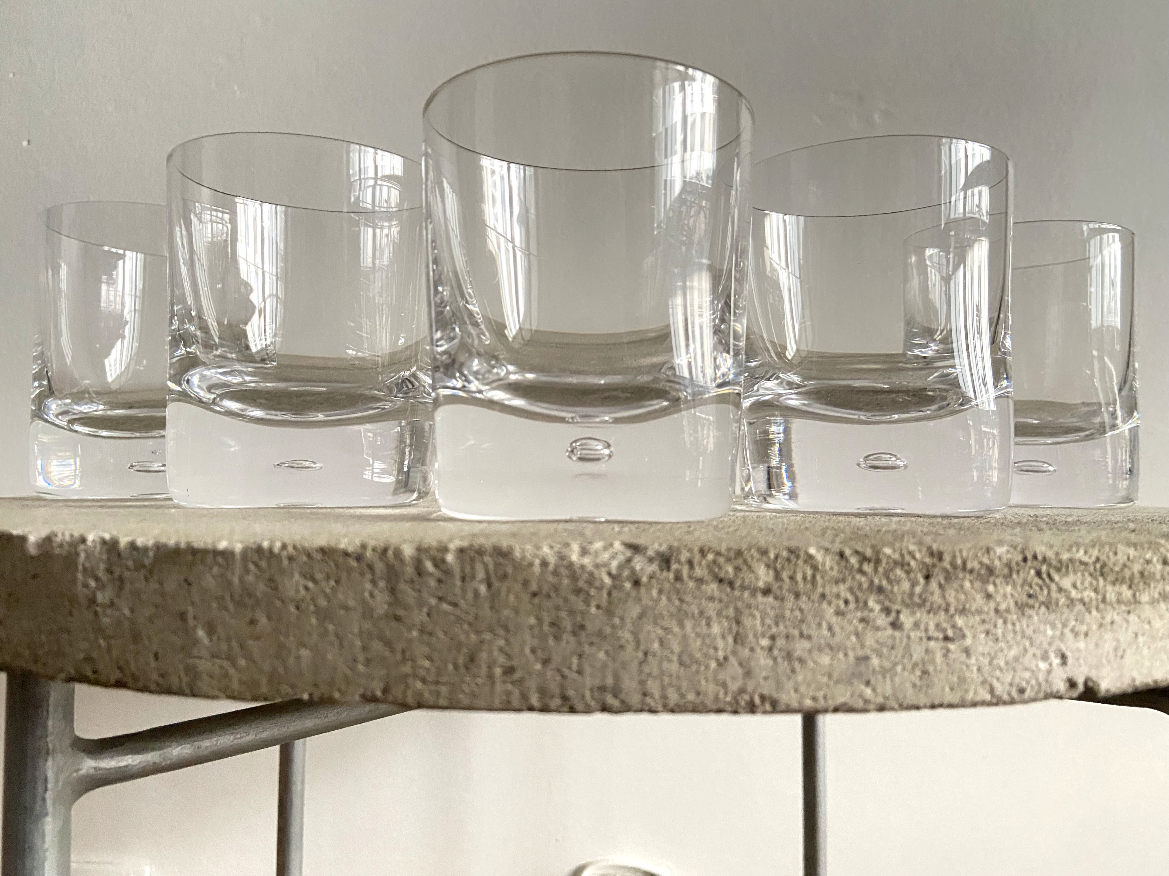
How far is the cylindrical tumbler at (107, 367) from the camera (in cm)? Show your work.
Edge pixels: (100, 202), (98, 497)
Real span ≈ 10.8 cm
Span in pixels = √((100 - 98)² + (497 - 202)²) = 295 px
Focal length ≈ 880 px
Distance from the camera = focal length × real span / span in pixels = 880 × 10.8 / 295 = 32.2 cm
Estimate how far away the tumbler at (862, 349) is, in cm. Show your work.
Edge pixels: (878, 138), (878, 512)
Real span ≈ 11.3 cm
Span in pixels = 512 - 138 = 374 px
Distance from the camera = focal length × real span / span in pixels = 880 × 11.3 / 374 = 26.6 cm
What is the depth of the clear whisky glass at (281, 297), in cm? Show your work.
Edge pixels: (297, 134), (297, 507)
Real span ≈ 11.4 cm
Span in pixels = 507 - 134 = 373 px
Distance from the camera = focal length × real span / span in pixels = 880 × 11.4 / 373 = 26.9 cm
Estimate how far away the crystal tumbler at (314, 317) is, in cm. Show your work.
Edge pixels: (298, 134), (298, 506)
Real span ≈ 11.4 cm
Span in pixels = 506 - 134 = 372 px
Distance from the camera = focal length × real span / span in pixels = 880 × 11.4 / 372 = 27.0 cm
